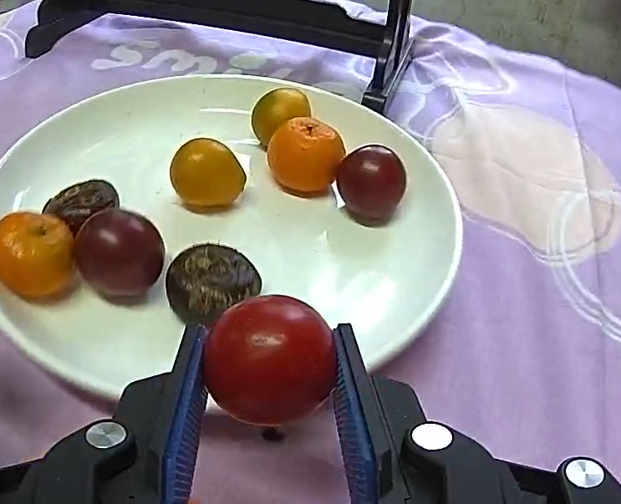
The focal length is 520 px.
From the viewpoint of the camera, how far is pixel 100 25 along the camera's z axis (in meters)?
0.483

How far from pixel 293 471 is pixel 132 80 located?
0.324 m

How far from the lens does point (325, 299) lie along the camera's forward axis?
24.8 centimetres

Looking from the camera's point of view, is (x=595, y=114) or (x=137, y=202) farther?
(x=595, y=114)

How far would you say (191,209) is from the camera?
0.283 m

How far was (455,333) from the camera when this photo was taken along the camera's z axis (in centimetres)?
24.4

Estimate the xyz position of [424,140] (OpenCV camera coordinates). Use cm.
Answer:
(8.3, -7.9, 36.0)

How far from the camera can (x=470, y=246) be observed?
28.7 cm

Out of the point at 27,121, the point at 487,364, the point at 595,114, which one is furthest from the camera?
the point at 595,114

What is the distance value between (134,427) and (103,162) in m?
0.257

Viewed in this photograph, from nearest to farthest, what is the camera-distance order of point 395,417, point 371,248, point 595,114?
point 395,417, point 371,248, point 595,114

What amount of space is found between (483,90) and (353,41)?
0.397ft

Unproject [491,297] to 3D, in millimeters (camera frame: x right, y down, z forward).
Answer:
(95, 25, 261)

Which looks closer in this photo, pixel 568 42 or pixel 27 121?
pixel 27 121

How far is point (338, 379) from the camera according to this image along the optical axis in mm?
109

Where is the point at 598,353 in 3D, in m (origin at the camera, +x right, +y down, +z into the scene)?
(0.150, 0.055, 0.235)

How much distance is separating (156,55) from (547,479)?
1.440ft

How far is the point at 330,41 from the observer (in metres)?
0.409

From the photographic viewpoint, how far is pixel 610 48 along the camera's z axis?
0.844 metres

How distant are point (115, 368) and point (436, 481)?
0.543ft

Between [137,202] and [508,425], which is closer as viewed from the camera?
[508,425]

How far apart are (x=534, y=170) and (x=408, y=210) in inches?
4.70

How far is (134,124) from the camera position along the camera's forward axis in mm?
324
